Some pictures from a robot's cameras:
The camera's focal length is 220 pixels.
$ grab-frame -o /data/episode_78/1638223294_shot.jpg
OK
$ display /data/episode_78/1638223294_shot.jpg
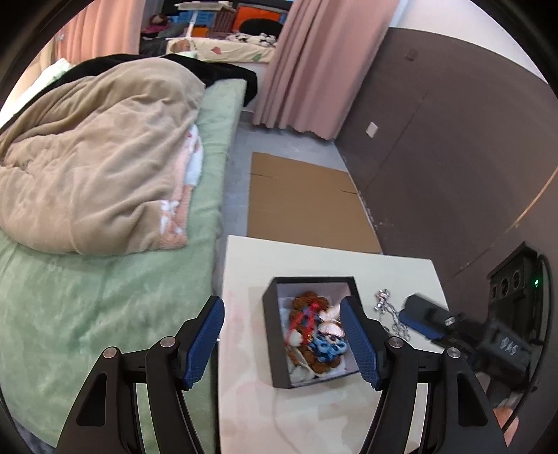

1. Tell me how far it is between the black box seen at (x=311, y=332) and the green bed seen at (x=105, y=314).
The estimated distance from the green bed seen at (x=105, y=314) to the black box seen at (x=311, y=332) is 25.4cm.
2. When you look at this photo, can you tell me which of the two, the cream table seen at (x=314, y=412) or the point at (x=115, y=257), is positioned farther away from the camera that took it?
Depth comparison of the cream table seen at (x=314, y=412) and the point at (x=115, y=257): the farther is the point at (x=115, y=257).
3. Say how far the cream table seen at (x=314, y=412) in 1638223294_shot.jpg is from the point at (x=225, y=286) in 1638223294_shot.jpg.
The direct distance between the cream table seen at (x=314, y=412) in 1638223294_shot.jpg and the point at (x=225, y=286) in 1638223294_shot.jpg works out to 19.4cm.
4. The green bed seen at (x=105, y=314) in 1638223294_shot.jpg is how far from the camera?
Seen from the camera, the green bed seen at (x=105, y=314) in 1638223294_shot.jpg lies at a depth of 18.7cm.
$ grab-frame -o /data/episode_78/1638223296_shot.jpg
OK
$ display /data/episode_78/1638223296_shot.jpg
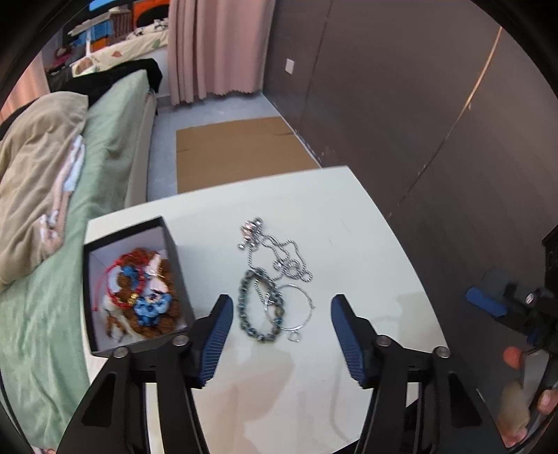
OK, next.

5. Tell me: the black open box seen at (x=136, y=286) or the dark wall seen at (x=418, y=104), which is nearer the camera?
Comparing how far the black open box seen at (x=136, y=286) and the dark wall seen at (x=418, y=104) are from the camera, the nearer is the black open box.
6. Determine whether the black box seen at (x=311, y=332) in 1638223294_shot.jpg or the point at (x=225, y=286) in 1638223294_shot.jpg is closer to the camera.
Weighing the black box seen at (x=311, y=332) in 1638223294_shot.jpg against the point at (x=225, y=286) in 1638223294_shot.jpg for camera distance, the nearer is the black box seen at (x=311, y=332) in 1638223294_shot.jpg.
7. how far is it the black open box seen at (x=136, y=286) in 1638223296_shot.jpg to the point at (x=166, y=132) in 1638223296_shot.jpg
A straight line from the black open box seen at (x=136, y=286) in 1638223296_shot.jpg to the point at (x=166, y=132) in 1638223296_shot.jpg would be 124.6cm long.
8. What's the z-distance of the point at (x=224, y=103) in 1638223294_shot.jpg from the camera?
The estimated depth of the point at (x=224, y=103) in 1638223294_shot.jpg from the camera is 62.4cm.
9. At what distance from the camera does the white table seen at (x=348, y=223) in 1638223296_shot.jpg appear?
As far as I can tell, the white table seen at (x=348, y=223) in 1638223296_shot.jpg is 28.8cm from the camera.
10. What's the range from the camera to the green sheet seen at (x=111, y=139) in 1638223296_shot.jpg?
The depth of the green sheet seen at (x=111, y=139) in 1638223296_shot.jpg is 37.1cm.
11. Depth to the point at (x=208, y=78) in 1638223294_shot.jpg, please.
From the lens, the point at (x=208, y=78) in 1638223294_shot.jpg is about 72.1cm away.
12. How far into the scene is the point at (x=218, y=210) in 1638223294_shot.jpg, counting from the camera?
As far as I can tell, the point at (x=218, y=210) in 1638223294_shot.jpg is 35.6cm from the camera.
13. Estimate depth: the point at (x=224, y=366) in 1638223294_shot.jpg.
As far as I can tell, the point at (x=224, y=366) in 1638223294_shot.jpg is 20.3cm from the camera.
